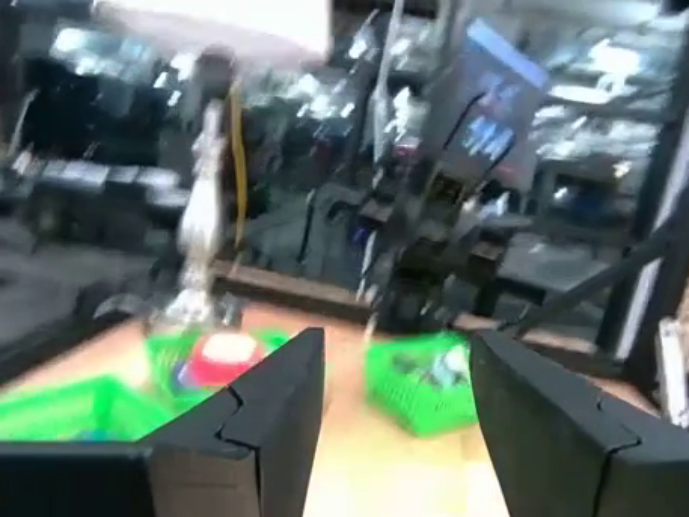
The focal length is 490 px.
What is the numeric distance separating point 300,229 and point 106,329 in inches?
115.77

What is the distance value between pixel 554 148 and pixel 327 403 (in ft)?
11.13

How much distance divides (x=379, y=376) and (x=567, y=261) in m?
0.99

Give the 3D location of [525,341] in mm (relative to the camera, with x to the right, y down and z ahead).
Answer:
(295, 135, 788)

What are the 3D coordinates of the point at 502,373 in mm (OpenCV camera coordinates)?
(28, 20, 86)

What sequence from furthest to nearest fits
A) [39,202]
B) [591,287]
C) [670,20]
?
[39,202]
[670,20]
[591,287]

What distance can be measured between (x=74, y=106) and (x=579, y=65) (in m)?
3.59

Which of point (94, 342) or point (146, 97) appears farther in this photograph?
point (146, 97)

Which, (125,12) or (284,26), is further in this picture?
(284,26)

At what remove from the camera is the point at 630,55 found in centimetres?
328.5

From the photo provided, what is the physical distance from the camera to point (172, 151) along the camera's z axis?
3278 millimetres

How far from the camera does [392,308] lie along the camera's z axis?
0.77 metres

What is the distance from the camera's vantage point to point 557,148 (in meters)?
3.42

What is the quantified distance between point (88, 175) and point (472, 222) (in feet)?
7.07

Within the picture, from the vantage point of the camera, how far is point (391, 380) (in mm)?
522

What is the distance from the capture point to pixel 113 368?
51.9cm

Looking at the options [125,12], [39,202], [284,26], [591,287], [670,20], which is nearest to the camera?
[125,12]

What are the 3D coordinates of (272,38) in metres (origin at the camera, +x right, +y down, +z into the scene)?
(-0.079, -0.241, 0.536)

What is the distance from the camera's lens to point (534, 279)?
110.2 cm

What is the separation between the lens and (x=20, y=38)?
3486mm

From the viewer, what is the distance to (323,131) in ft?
11.23

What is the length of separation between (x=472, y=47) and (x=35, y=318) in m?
2.57

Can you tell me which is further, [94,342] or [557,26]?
[557,26]
